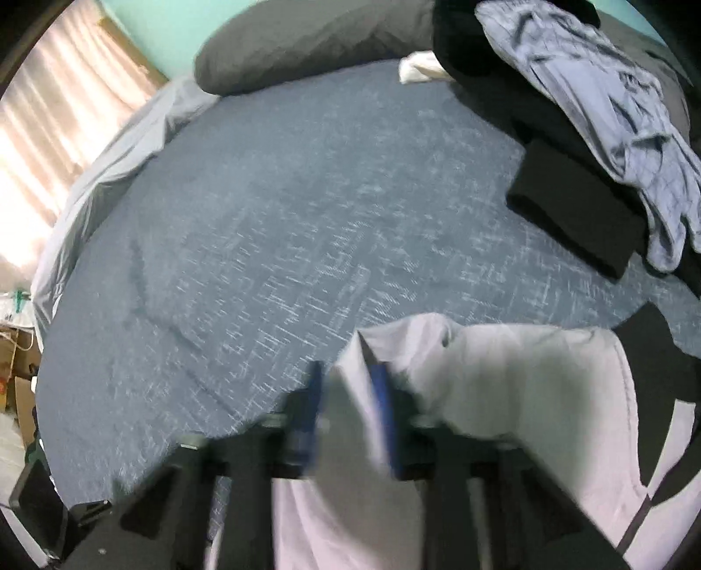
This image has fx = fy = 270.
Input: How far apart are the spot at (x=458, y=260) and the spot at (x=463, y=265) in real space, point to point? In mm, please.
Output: 5
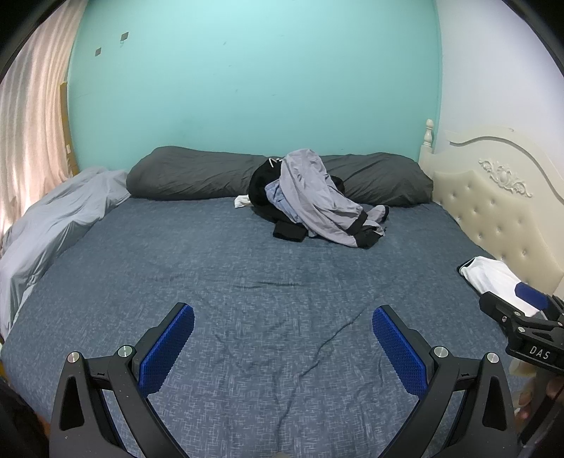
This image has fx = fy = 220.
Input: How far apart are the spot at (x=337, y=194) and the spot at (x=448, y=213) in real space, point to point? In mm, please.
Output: 756
